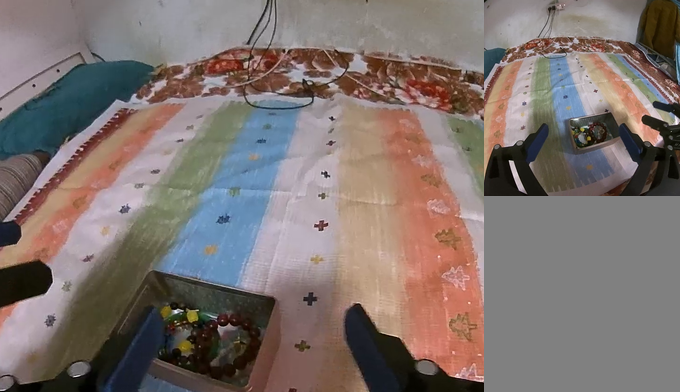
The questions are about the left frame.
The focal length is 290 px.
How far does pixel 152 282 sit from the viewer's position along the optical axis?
28.9 centimetres

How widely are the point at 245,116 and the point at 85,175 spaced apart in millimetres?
408

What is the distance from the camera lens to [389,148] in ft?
1.696

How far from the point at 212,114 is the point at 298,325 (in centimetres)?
59.3

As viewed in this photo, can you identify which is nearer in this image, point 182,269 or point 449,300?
point 449,300

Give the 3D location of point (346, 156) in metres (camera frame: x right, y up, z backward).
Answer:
(0.189, 0.075, -0.503)

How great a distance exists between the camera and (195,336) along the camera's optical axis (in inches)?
10.79

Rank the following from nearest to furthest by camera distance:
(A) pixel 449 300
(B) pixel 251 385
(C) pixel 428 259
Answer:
(B) pixel 251 385 → (A) pixel 449 300 → (C) pixel 428 259

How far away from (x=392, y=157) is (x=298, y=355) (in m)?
0.406

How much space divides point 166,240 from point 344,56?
0.812 m

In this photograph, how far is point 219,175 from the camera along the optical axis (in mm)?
520

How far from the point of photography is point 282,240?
1.231 feet

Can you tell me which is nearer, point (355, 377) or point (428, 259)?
point (355, 377)

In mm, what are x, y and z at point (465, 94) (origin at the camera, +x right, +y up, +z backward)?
(666, 346, -654)

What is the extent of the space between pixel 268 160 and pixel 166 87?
0.615 meters

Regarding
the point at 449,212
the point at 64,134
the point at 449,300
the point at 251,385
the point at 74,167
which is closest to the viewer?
the point at 251,385

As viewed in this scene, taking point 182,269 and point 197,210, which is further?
point 197,210

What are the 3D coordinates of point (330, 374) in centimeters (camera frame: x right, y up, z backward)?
(8.3, -16.6, -22.6)

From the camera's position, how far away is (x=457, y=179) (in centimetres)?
42.7

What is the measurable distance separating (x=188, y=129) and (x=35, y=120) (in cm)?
54.0

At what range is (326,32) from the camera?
34.20 inches

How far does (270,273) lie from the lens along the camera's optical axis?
13.29 inches

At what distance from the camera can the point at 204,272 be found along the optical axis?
355mm
